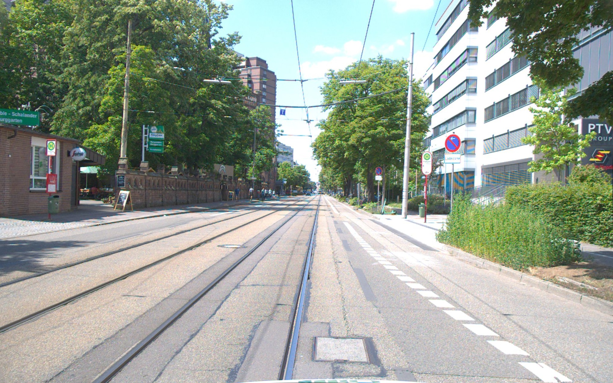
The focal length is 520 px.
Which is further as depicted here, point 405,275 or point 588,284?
point 405,275

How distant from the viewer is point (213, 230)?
19.1 meters

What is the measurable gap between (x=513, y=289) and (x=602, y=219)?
8862 millimetres

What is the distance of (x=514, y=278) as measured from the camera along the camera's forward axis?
410 inches

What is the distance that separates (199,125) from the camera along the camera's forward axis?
5336 centimetres

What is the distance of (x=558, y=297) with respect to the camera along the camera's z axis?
859cm

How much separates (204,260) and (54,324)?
5.36 m

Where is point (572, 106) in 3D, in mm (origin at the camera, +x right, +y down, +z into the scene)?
(5545, -1656, 10965)

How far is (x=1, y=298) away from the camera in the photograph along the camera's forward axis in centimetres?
694

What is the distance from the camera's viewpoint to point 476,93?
54.4 m

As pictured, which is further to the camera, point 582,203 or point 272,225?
point 272,225

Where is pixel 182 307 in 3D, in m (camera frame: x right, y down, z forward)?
(-1.66, 1.47, 6.64)

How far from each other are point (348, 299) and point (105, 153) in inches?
1175

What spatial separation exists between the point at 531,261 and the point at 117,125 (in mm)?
30705

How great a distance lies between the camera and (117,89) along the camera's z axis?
34.1 meters

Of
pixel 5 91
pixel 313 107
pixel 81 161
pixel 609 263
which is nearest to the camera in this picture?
pixel 609 263

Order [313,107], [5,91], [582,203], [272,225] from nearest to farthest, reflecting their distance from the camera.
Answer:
[582,203] < [272,225] < [313,107] < [5,91]

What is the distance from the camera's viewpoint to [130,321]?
5.91 meters

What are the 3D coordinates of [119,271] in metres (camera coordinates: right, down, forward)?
(-3.50, 1.45, 9.41)

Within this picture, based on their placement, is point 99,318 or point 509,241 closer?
point 99,318

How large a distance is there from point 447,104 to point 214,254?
54.9 metres

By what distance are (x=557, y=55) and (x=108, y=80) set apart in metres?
36.2

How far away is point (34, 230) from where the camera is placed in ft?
57.3
